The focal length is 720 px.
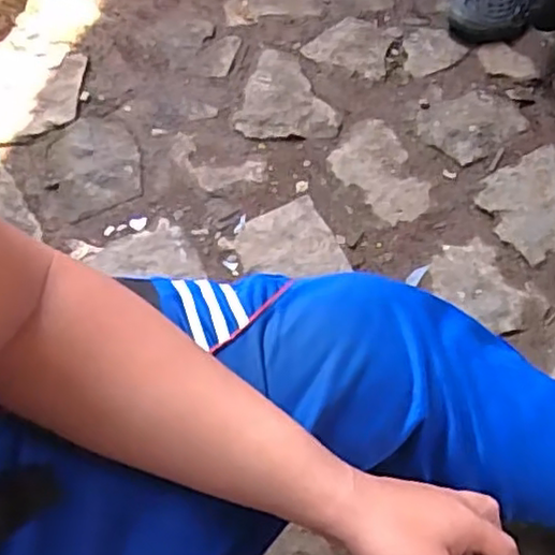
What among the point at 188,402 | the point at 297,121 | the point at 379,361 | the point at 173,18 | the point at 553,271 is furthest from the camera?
the point at 173,18

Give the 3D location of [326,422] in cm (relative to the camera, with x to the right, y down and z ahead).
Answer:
(3.7, 10.4, 52.8)

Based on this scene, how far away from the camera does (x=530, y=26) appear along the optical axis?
115.1cm

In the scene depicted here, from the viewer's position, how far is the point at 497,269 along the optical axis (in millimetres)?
966

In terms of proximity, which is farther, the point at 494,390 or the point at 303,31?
the point at 303,31

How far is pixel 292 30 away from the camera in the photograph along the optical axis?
3.940ft

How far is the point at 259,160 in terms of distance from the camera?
1.08 meters

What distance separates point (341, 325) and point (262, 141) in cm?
60.0

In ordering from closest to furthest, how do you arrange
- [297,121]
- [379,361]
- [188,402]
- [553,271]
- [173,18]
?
[188,402] → [379,361] → [553,271] → [297,121] → [173,18]

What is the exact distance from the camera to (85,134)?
3.567ft

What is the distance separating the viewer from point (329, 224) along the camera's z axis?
101.9 cm

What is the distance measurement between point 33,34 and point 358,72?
52.7cm

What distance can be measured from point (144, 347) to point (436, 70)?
87.0cm

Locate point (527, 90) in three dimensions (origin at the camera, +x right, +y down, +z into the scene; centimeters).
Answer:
(41.0, -30.7, 112.0)

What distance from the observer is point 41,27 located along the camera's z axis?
1.20 meters

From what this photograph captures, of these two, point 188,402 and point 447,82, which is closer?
point 188,402

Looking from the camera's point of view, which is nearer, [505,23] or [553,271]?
[553,271]

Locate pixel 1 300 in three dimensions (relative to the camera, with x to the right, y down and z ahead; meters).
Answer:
(-0.153, 0.011, 0.422)

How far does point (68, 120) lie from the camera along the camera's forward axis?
1.10 m

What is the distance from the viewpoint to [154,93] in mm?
1142

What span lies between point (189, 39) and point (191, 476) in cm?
89.4

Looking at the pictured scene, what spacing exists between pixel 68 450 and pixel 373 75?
850mm

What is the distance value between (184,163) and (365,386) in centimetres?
61.8
